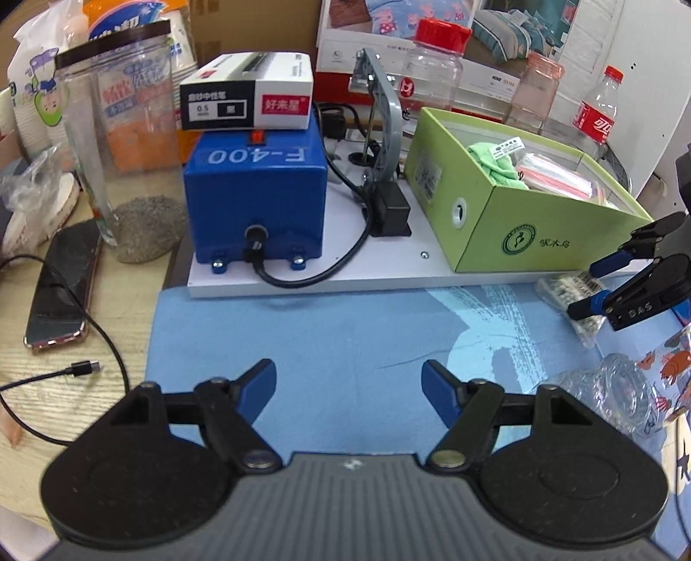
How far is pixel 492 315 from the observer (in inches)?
10.19

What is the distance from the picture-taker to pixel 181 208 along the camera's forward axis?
0.25 metres

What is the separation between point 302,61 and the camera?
0.24 metres

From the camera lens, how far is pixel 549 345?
24.7 cm

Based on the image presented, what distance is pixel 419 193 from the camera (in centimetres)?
32.0

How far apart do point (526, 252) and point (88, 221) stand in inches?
17.45

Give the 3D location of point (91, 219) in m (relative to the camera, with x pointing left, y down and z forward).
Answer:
(0.286, -0.074, 0.255)

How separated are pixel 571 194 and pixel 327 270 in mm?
267

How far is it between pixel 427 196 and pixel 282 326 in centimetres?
18.5

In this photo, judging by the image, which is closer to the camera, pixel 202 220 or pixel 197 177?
pixel 197 177

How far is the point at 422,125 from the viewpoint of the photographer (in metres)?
0.29

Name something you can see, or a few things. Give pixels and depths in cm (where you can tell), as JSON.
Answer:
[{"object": "bag", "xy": [566, 289], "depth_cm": 26.1}, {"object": "blue mat", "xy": [346, 337], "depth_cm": 22.5}, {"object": "clear plastic jar", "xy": [622, 393]}, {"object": "phone", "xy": [55, 308]}]

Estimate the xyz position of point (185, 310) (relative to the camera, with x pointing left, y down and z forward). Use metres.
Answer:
(0.126, 0.017, 0.215)

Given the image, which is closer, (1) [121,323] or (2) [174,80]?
(1) [121,323]

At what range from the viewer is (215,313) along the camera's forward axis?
0.22 meters

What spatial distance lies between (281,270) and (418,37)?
0.27m

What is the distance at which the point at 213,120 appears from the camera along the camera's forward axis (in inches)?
7.76

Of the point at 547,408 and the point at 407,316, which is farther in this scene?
the point at 407,316
